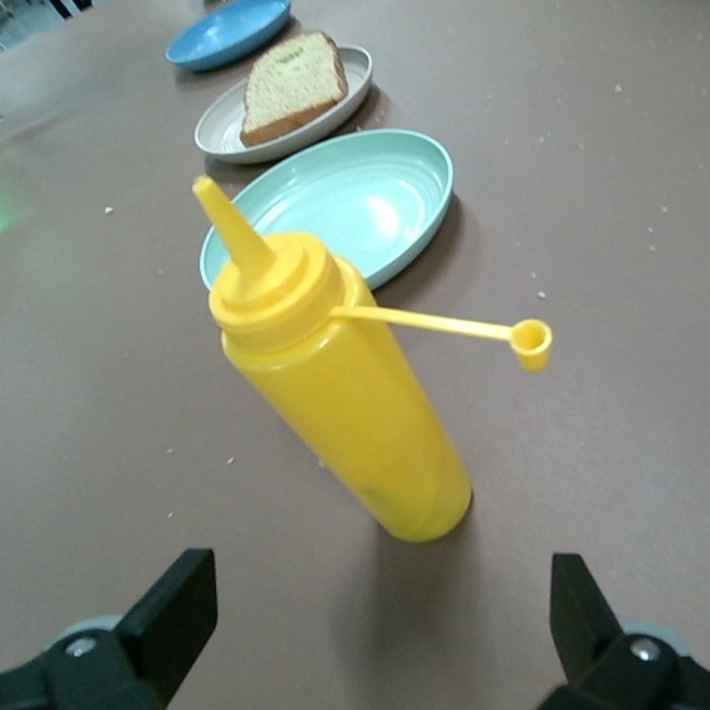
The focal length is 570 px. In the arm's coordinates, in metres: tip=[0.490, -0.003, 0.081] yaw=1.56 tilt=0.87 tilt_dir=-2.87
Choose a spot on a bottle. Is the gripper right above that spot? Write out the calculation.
Bottle: pixel (336, 376)
Where the gripper would land: (466, 640)
Gap right in the image ≈ -0.004 m
Gap up in the image ≈ 0.044 m
Image right, in the arm's axes = (cos(yaw), sin(yaw)) = (cos(1.56), sin(1.56)) = (0.011, 1.000)
Image up, in the arm's axes = (-sin(yaw), cos(yaw)) = (-1.000, 0.011)
Move = gap right × image right + gap up × image up = -0.004 × (0.011, 1.000) + 0.044 × (-1.000, 0.011) = (-0.044, -0.004) m
Goal = tip + move = (0.490, -0.003) + (-0.044, -0.004) = (0.446, -0.007) m
Distance to move = √((-0.044)² + (-0.004)²) = 0.044 m
Lined up (within 0.02 m)? 0.044 ≥ 0.02, so no
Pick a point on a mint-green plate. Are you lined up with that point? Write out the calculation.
Mint-green plate: pixel (369, 191)
Where the gripper would land: (466, 640)
Gap right in the image ≈ -0.059 m
Gap up in the image ≈ 0.331 m
Image right, in the arm's axes = (cos(yaw), sin(yaw)) = (cos(1.56), sin(1.56)) = (0.011, 1.000)
Image up, in the arm's axes = (-sin(yaw), cos(yaw)) = (-1.000, 0.011)
Move = gap right × image right + gap up × image up = -0.059 × (0.011, 1.000) + 0.331 × (-1.000, 0.011) = (-0.332, -0.055) m
Goal = tip + move = (0.490, -0.003) + (-0.332, -0.055) = (0.158, -0.058) m
Distance to move = √((-0.332)² + (-0.055)²) = 0.337 m
Lined up (within 0.02 m)? 0.337 ≥ 0.02, so no
